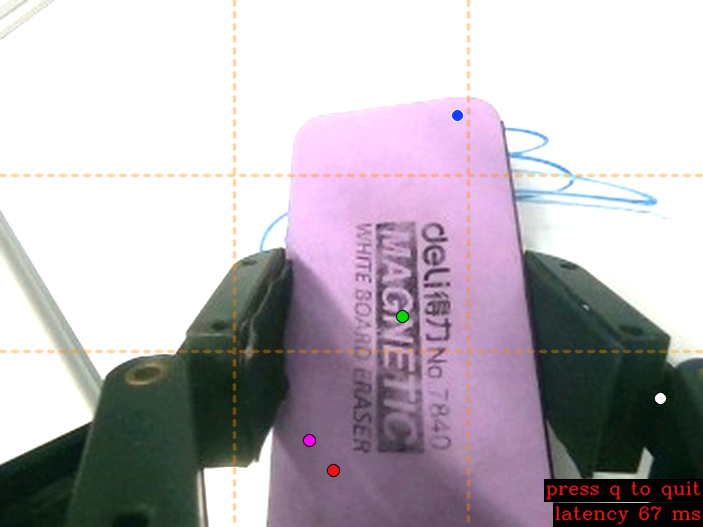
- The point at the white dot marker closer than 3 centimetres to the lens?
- No.
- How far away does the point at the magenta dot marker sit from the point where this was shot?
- ~8.3 centimetres.
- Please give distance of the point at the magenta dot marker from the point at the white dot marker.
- ~5.5 centimetres.
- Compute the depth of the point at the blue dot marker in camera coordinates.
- ~10.0 centimetres.
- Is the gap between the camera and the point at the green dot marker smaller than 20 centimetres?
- Yes.
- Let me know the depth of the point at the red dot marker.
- ~8.0 centimetres.
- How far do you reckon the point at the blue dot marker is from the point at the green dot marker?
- ~4.5 centimetres.
